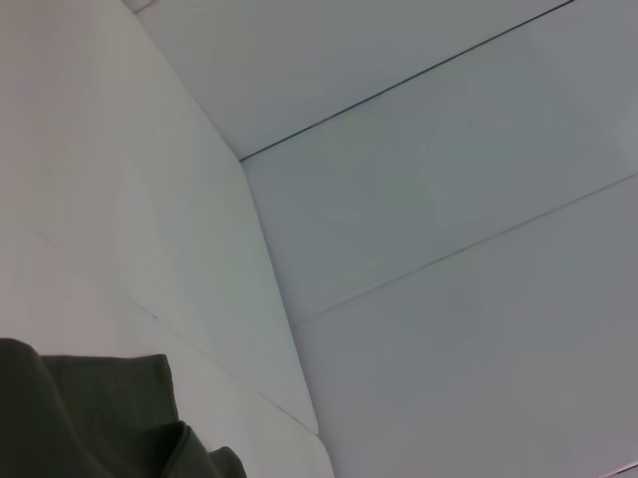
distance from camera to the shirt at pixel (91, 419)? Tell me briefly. Seen from the camera, the shirt at pixel (91, 419) lies at a depth of 0.375m.
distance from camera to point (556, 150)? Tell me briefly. Seen from the camera, point (556, 150) lies at a depth of 0.997m.
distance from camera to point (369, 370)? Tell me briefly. Seen from the camera, point (369, 370) lies at a depth of 0.934m.
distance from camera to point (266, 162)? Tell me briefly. Seen from the camera, point (266, 162) lies at a depth of 1.206m.
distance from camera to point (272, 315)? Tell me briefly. Seen from the camera, point (272, 315) lies at a depth of 0.937m.
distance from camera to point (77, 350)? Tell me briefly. Seen from the camera, point (77, 350) lies at a depth of 0.393m.
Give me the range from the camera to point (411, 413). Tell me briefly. From the viewpoint of this photo, point (411, 413) is 0.879m away.
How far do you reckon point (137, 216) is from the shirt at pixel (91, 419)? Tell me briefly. The 3D distance between point (137, 216) and the shirt at pixel (91, 419) comes to 0.253m.
